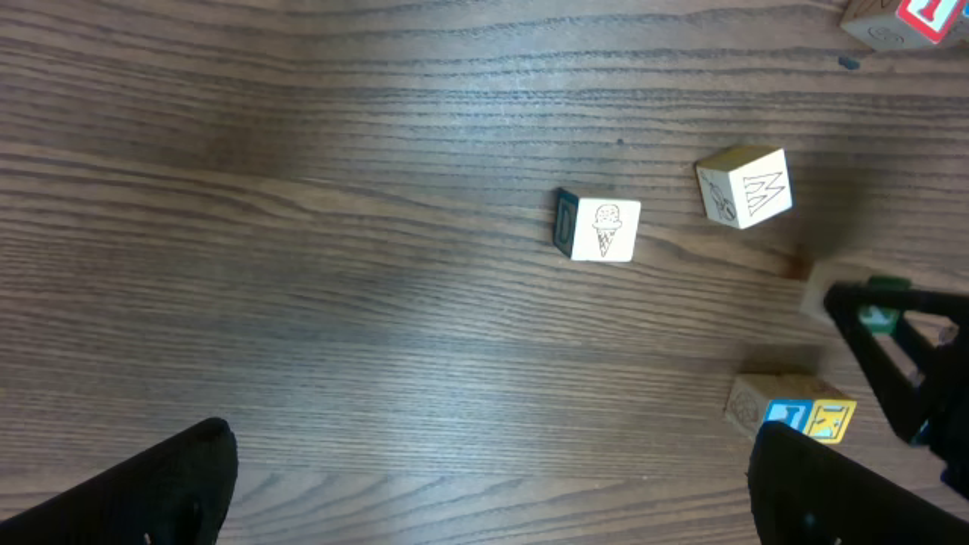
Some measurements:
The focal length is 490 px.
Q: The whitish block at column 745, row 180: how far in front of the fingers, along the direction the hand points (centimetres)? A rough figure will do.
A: About 15 centimetres.
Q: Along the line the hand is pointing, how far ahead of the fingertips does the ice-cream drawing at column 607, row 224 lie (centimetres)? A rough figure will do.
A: 14 centimetres from the fingertips.
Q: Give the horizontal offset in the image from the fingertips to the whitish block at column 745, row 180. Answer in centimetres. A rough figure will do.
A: Best guess: 12 centimetres to the right.
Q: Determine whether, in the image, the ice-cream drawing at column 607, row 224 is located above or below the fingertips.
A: The ice-cream drawing at column 607, row 224 appears above the fingertips in the image.
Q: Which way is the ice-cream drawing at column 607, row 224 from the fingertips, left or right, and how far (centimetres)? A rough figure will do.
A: Probably 6 centimetres to the right.
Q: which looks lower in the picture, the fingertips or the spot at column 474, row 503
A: The spot at column 474, row 503 is lower in the picture.
